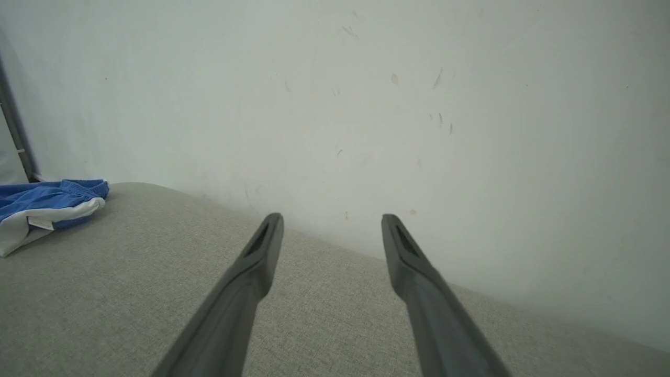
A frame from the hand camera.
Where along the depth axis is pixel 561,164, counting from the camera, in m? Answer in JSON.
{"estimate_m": 0.320}
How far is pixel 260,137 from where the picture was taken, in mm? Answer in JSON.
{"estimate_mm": 529}
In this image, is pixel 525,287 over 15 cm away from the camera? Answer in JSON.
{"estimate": true}
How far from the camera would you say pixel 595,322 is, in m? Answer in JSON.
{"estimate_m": 0.348}
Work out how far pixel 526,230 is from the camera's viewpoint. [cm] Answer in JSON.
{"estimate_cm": 36.0}
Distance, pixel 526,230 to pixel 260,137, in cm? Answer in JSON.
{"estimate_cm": 48.8}
